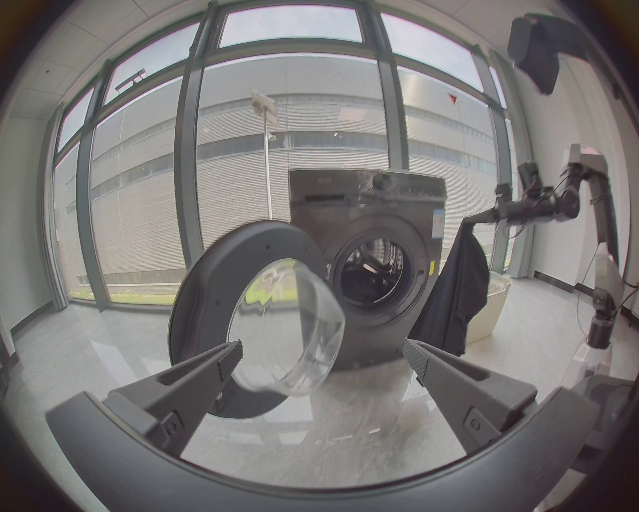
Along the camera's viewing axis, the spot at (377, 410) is 508 millimetres out.
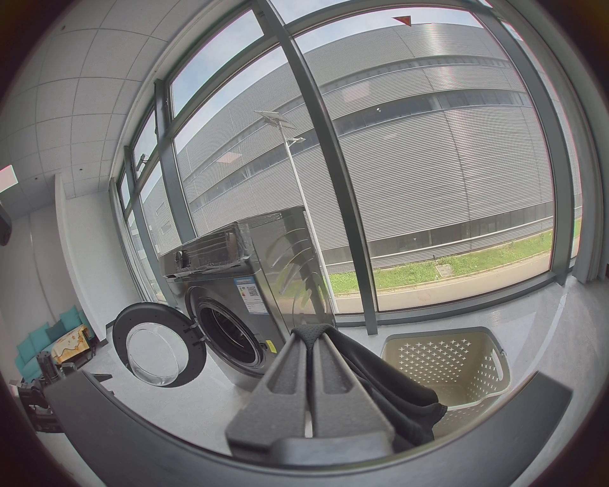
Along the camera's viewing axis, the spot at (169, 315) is 546 millimetres out.
